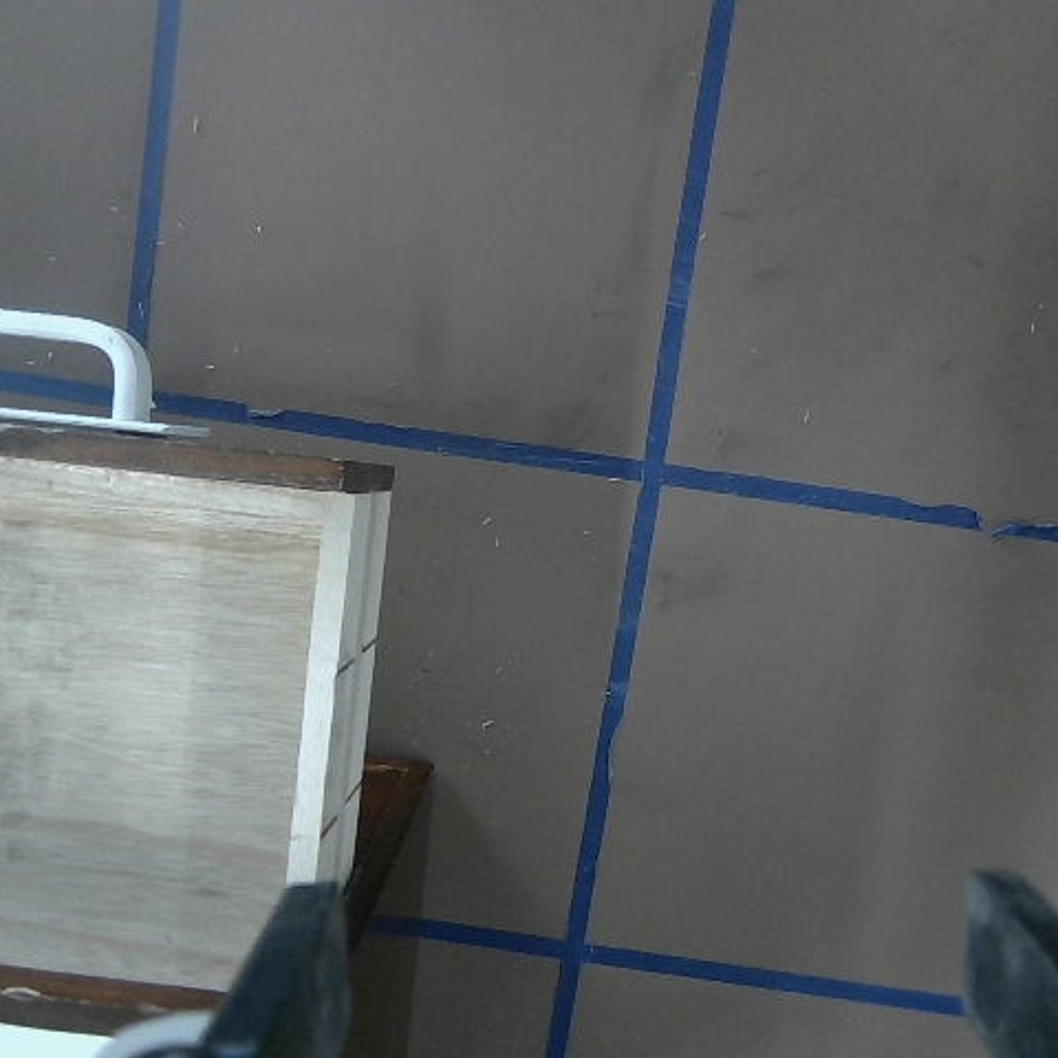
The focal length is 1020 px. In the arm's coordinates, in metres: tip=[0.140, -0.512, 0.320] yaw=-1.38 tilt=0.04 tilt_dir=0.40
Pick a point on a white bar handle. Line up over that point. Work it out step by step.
White bar handle: pixel (122, 351)
Going straight down, the gripper lands at: (609, 611)
Offset right in the picture ≈ -0.152 m
Offset up in the picture ≈ 0.108 m
Picture right, in the arm's axes = (cos(yaw), sin(yaw)) = (cos(-1.38), sin(-1.38)) = (0.190, -0.982)
Picture up, in the arm's axes = (-sin(yaw), cos(yaw)) = (0.982, 0.190)
Move = offset right * picture right + offset up * picture up = -0.152 * (0.190, -0.982) + 0.108 * (0.982, 0.190) = (0.077, 0.170) m
Target = tip + move = (0.140, -0.512) + (0.077, 0.170) = (0.217, -0.342) m
Length of the move = sqrt(0.077^2 + 0.170^2) = 0.187 m
Lined up to begin with (within 0.02 m)? 0.187 >= 0.02, so no
